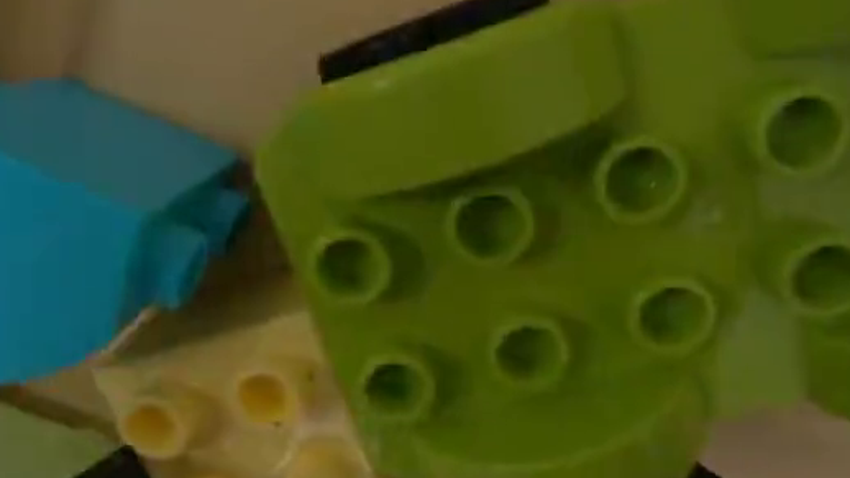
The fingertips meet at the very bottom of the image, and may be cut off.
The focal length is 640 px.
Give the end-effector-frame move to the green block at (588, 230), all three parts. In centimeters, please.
right by 2.0 cm, up by 4.5 cm, back by 1.1 cm
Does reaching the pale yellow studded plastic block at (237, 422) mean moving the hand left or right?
left
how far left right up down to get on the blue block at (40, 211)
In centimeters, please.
left by 3.7 cm, up by 4.6 cm
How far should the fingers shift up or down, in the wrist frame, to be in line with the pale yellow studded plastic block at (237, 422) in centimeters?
up by 1.3 cm
